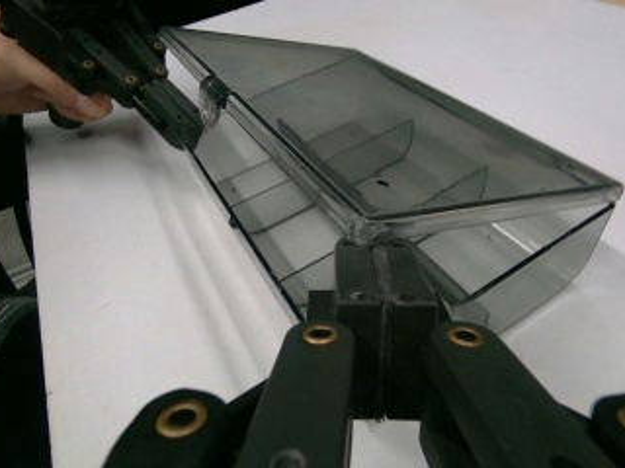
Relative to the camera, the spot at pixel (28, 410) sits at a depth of 25.1 cm.
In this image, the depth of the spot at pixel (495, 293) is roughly 14.3 cm.
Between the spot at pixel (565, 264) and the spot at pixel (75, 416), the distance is 21.0 cm.
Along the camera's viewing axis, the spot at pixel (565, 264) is 16.3 cm out.
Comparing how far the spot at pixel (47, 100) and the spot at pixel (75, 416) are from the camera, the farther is the spot at pixel (47, 100).
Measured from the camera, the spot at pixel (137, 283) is 22.9 cm away.
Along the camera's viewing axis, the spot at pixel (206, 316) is 20.5 cm out.
